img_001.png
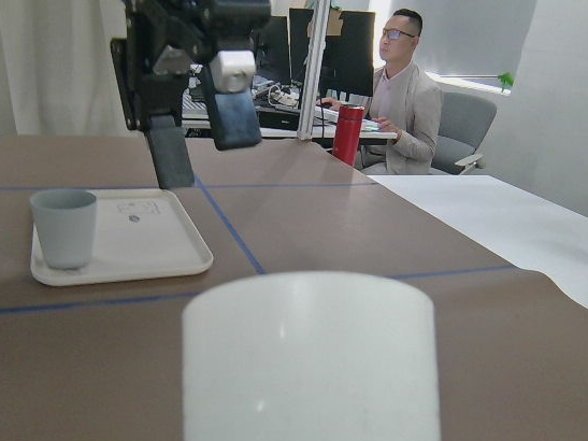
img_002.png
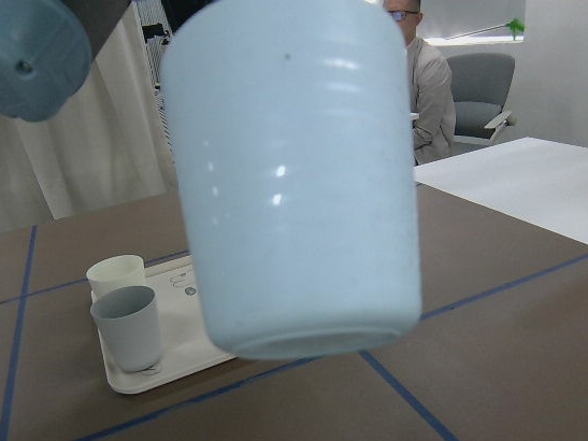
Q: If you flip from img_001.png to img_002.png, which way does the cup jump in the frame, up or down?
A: down
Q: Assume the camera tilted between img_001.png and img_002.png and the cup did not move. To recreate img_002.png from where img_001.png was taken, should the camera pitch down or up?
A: up
